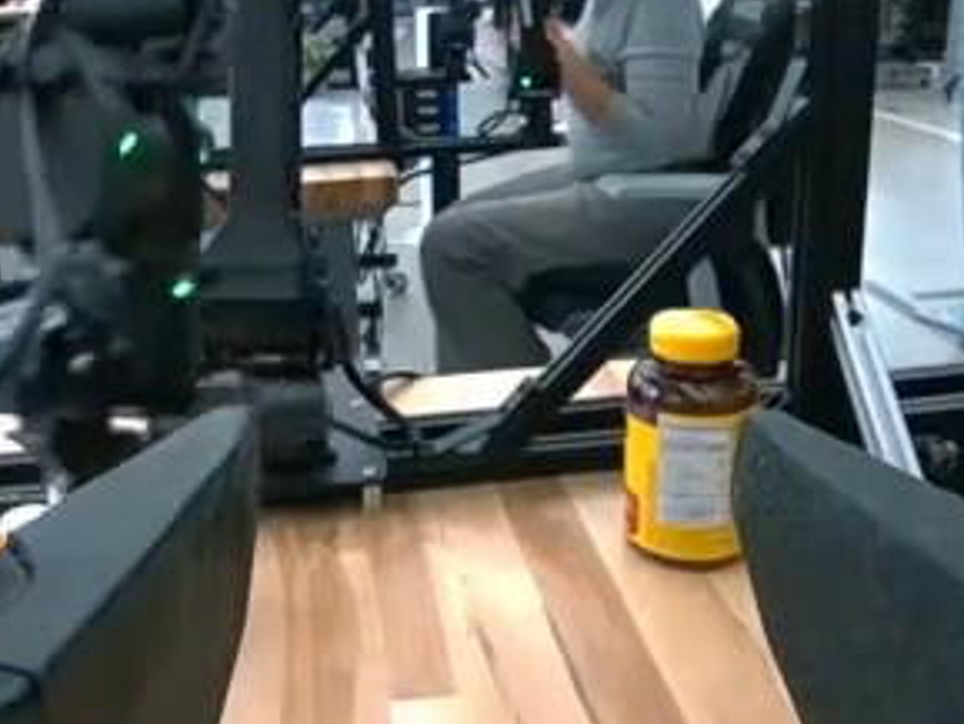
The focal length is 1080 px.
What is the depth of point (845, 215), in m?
0.682
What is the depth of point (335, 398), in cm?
76.3
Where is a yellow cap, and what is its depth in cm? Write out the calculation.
Pixel: (692, 331)
Endpoints: (652, 338), (738, 338)
Span in the image = 738 - 652 = 86 px
Actual span ≈ 4.6 cm
Distance from the camera = focal length × actual span / span in the image = 1080 × 4.6 / 86 = 57.8 cm
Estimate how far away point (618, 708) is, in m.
0.498
